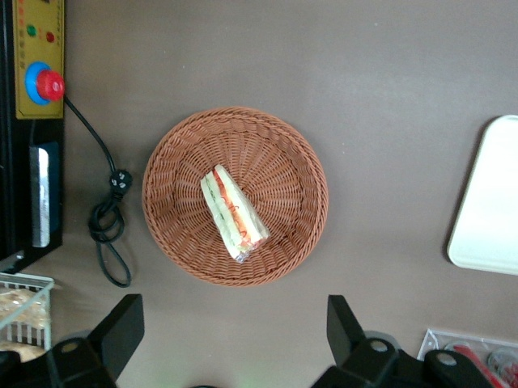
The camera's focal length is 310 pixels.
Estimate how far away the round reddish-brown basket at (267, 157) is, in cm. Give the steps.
Physical size: about 29.0 cm
Edges: (142, 196), (328, 196)
Size in pixels = 328 - 142 = 186 px
Distance from the camera = focal length * physical size / size in pixels = 310 * 29.0 / 186 = 48.3 cm
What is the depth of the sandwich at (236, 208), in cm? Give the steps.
Physical size: about 5.8 cm
Edges: (215, 222), (248, 201)
Size in pixels = sqrt((248 - 215)^2 + (222 - 201)^2) = 39 px
Distance from the camera = focal length * physical size / size in pixels = 310 * 5.8 / 39 = 46.1 cm
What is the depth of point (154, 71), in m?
0.496
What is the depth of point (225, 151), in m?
0.513
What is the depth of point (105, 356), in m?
0.113
